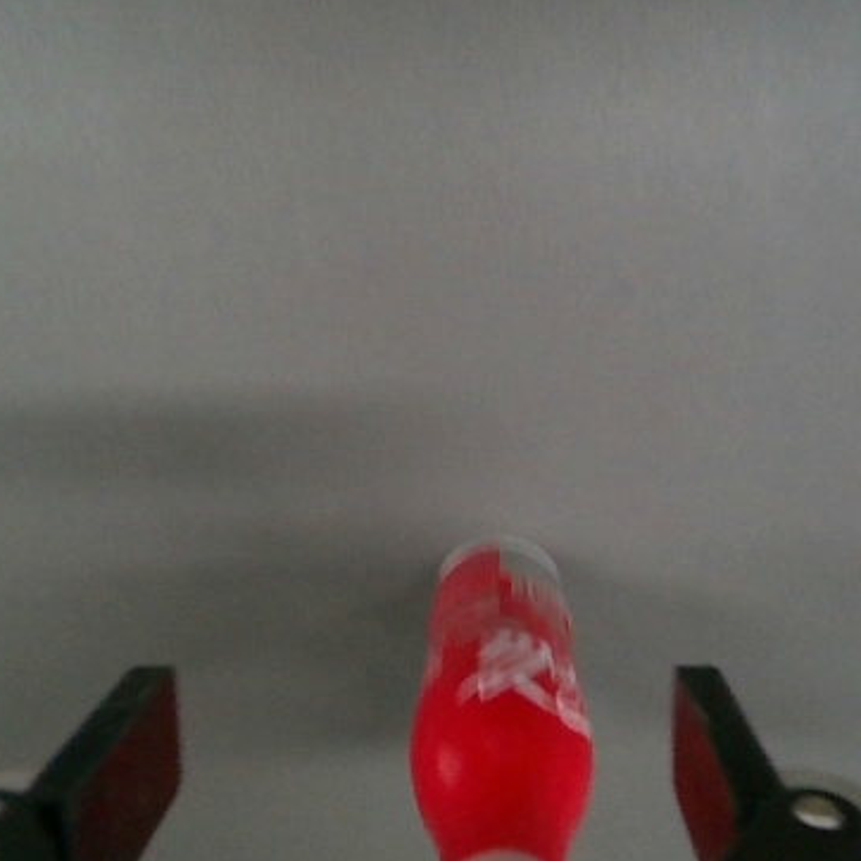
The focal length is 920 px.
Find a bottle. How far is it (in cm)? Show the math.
Location: (500, 752)
Endpoints: (412, 742), (591, 742)
Size in pixels = 591 - 412 = 179 px
Actual size ≈ 4.8 cm
Distance = focal length × actual size / size in pixels = 920 × 4.8 / 179 = 24.7 cm
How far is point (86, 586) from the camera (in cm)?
36.6
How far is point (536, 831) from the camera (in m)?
0.213
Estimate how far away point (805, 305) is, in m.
0.344
